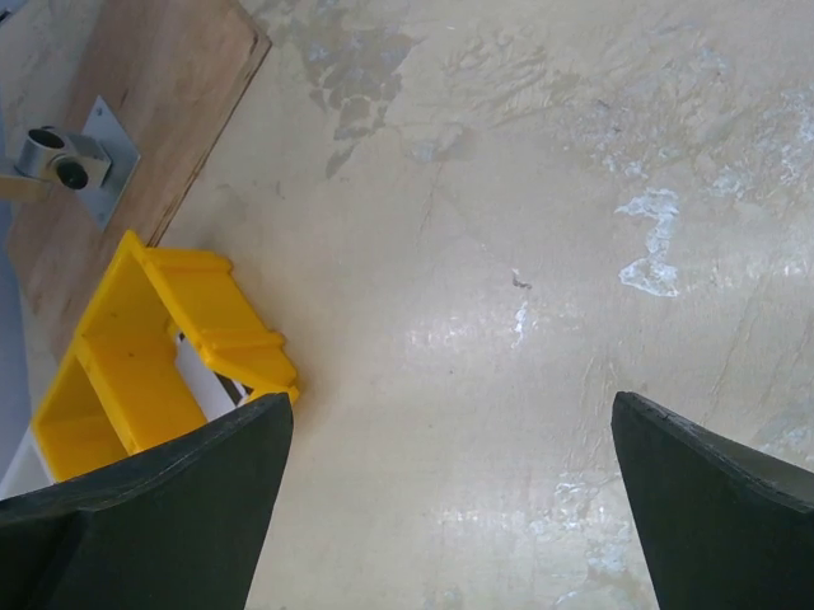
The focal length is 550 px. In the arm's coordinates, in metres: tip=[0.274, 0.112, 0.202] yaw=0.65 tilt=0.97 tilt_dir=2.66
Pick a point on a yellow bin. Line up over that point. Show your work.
Yellow bin: at (117, 409)
Where the gripper would land: (630, 367)
Gap right in the picture ~ -0.375 m
Gap up in the picture ~ -0.042 m
Picture right, in the arm's axes = (cos(yaw), sin(yaw)) = (cos(0.65), sin(0.65)) = (0.796, 0.605)
Picture up, in the arm's axes = (-sin(yaw), cos(yaw)) = (-0.605, 0.796)
Move = gap right * picture right + gap up * picture up = -0.375 * (0.796, 0.605) + (-0.042) * (-0.605, 0.796) = (-0.273, -0.260) m
Target = tip + move = (0.274, 0.112) + (-0.273, -0.260) = (0.001, -0.148) m
Distance to move = sqrt((-0.273)**2 + (-0.260)**2) = 0.377 m
Lined up before the move (within 0.02 m)? 0.377 >= 0.02, so no
